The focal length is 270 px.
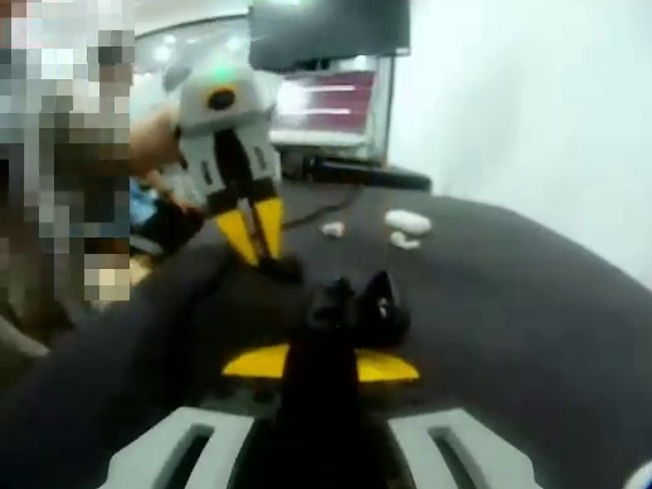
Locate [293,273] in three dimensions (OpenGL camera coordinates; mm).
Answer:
(-25, -23, -210)

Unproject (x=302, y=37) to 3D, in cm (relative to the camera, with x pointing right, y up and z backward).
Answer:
(-7.7, 69.8, -69.5)

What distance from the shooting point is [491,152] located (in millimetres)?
800

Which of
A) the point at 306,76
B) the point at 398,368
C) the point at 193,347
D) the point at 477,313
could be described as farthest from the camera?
the point at 306,76

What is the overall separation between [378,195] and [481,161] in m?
0.592

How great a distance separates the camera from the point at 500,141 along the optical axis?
2.405ft

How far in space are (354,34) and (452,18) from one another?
834 millimetres

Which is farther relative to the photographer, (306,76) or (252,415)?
(306,76)

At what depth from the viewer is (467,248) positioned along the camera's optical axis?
0.303 meters

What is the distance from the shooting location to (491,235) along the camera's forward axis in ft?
1.216

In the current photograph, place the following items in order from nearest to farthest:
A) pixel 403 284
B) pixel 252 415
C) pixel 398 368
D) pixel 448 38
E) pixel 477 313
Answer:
1. pixel 252 415
2. pixel 398 368
3. pixel 477 313
4. pixel 403 284
5. pixel 448 38

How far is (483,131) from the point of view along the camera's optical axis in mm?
830

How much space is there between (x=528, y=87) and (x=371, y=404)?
2.995 feet

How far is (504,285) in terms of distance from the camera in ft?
0.684

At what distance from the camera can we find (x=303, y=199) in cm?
48.4

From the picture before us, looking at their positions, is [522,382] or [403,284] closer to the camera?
[522,382]

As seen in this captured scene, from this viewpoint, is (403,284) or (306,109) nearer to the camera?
(403,284)

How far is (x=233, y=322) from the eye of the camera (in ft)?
0.472

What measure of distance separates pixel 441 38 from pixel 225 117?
1.528m

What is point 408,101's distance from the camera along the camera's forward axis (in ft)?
5.691

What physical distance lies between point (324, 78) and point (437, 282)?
0.815 meters

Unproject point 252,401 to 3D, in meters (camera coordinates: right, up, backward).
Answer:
(-0.023, -0.050, -0.072)

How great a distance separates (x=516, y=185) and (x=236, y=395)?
89.4 centimetres
